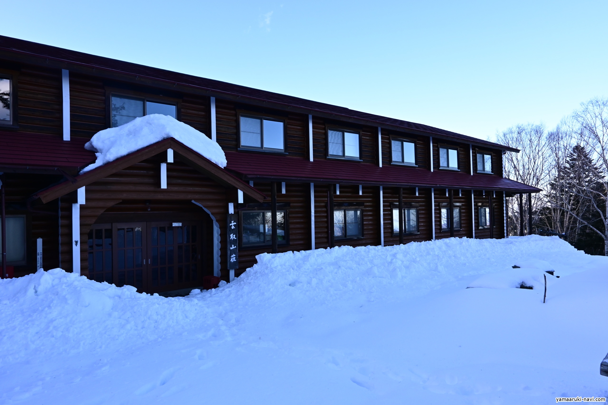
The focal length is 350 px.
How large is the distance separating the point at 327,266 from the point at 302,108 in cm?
618

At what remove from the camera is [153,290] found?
9.94 m

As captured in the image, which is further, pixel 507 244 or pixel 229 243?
pixel 507 244

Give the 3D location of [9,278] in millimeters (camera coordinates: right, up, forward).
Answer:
(-6037, -1565, 7137)

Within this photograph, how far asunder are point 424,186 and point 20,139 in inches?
557

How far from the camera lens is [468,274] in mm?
11258

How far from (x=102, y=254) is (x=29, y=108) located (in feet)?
13.8

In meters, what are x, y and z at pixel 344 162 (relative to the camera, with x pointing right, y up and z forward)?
(1.74, 1.76, 15.13)

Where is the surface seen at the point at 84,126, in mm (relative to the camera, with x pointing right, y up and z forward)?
(-6122, 2119, 9695)

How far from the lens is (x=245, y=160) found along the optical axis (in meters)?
11.9

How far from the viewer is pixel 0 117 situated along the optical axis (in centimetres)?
876

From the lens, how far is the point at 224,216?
10328mm

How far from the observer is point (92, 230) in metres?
9.25

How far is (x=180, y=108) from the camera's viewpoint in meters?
11.2

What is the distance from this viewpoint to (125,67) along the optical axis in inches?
481

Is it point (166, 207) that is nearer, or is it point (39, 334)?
point (39, 334)

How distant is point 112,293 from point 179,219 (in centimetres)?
347

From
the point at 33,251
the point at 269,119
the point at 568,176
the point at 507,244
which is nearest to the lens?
the point at 33,251

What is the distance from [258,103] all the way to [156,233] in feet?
18.3

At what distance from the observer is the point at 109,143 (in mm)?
8828

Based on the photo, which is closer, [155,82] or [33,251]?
[33,251]

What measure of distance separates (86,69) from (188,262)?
5.96 meters

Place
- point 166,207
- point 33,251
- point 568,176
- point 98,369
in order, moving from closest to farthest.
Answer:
point 98,369 < point 33,251 < point 166,207 < point 568,176
